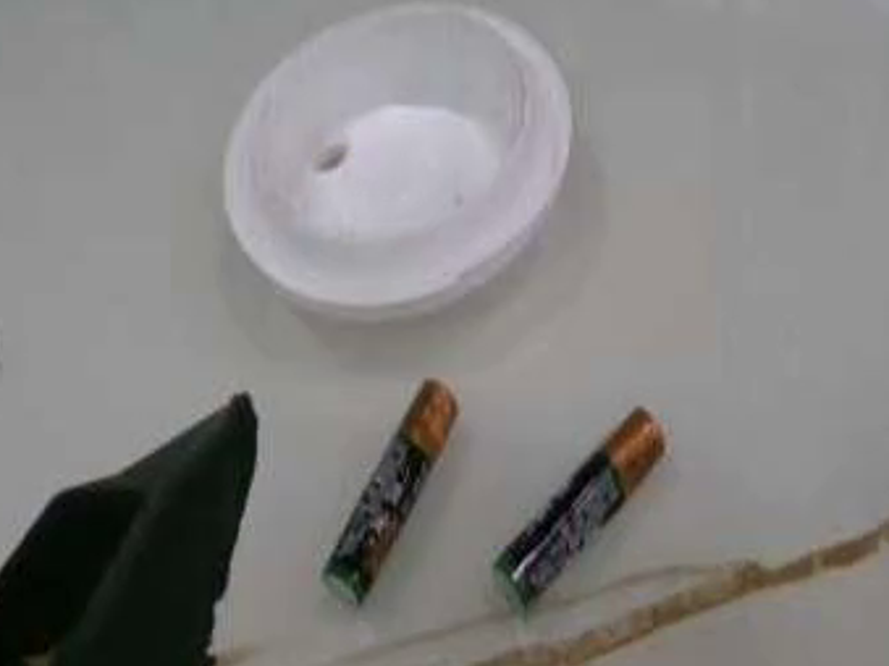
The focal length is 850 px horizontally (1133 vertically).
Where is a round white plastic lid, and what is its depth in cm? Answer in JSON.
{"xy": [397, 156], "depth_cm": 22.5}
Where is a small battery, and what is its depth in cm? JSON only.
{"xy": [386, 499], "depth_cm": 16.7}
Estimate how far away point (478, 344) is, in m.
0.193
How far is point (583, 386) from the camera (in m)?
0.183
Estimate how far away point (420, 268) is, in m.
0.198
